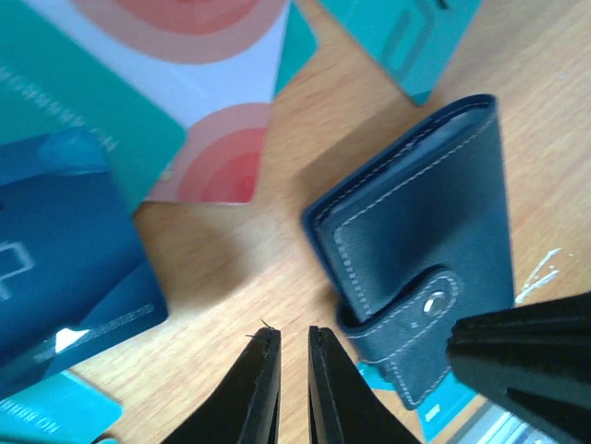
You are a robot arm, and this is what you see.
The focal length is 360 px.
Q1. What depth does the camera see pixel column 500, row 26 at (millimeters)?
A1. 127 millimeters

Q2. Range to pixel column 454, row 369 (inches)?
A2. 3.9 inches

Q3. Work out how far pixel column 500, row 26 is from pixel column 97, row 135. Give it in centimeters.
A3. 13.6 centimeters

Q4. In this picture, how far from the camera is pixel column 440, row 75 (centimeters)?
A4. 12.1 centimeters

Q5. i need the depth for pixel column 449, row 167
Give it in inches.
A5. 4.4 inches

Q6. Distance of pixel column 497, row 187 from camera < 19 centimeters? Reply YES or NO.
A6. YES

